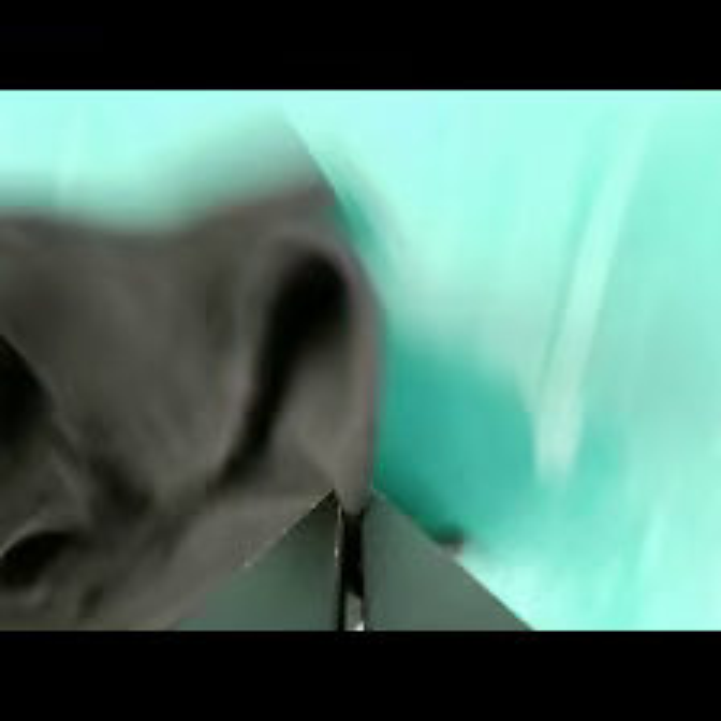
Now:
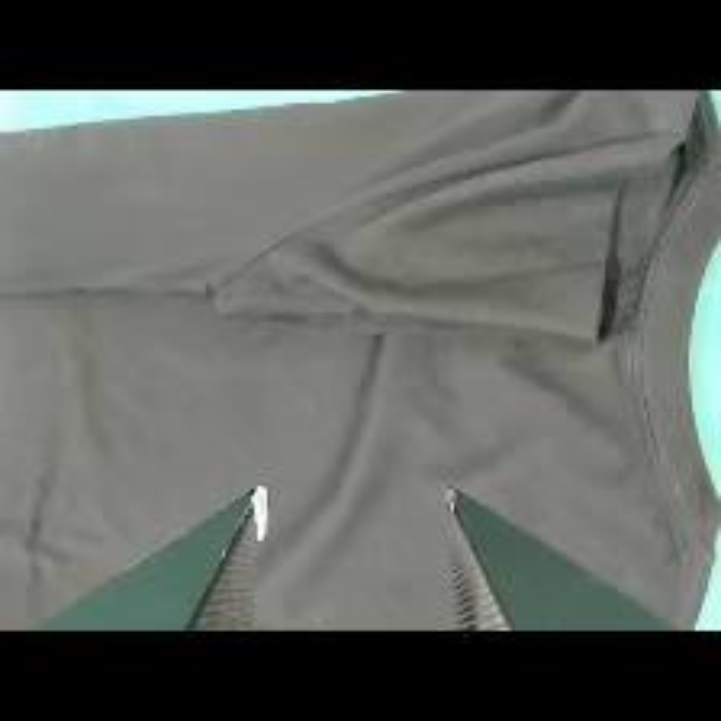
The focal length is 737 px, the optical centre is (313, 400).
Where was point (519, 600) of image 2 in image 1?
on the gripper
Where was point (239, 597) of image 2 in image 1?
on the gripper
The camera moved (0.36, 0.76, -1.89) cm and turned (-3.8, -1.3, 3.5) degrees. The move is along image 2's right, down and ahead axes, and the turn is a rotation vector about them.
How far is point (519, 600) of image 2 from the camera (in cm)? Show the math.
Match in image 1: it moves with the camera, so can't triangulate
Estimated depth ≈ 11.7 cm
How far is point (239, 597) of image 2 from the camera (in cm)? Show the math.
Match in image 1: it moves with the camera, so can't triangulate
Estimated depth ≈ 14.5 cm
